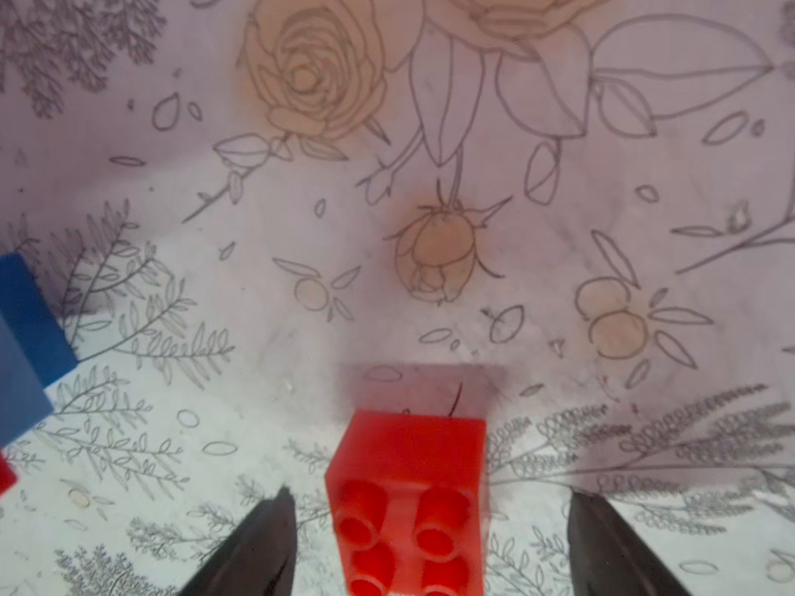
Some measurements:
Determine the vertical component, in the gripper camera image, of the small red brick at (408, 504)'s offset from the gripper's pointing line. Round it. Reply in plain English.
Jog 0.01 meters up.
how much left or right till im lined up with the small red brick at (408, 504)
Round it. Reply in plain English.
From here, 0.01 meters to the left.
